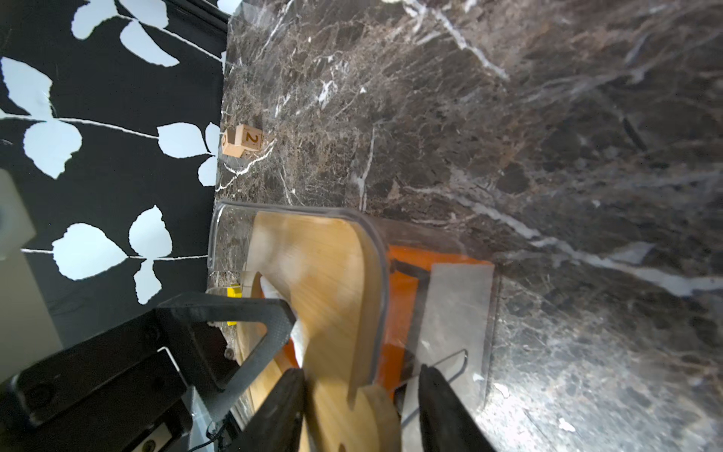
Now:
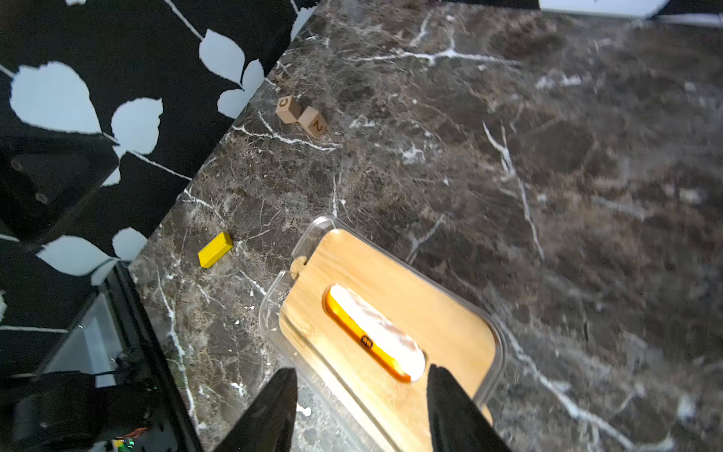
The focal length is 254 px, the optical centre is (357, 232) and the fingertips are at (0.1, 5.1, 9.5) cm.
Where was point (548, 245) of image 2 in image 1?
[507, 56]
